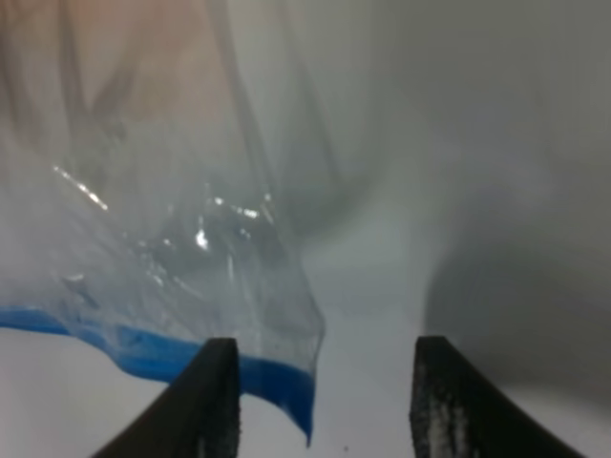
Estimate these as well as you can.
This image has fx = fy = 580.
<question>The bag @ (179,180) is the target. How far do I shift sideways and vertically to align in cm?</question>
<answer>left by 4.0, up by 1.9</answer>
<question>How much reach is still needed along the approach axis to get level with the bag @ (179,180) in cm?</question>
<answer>7.3</answer>
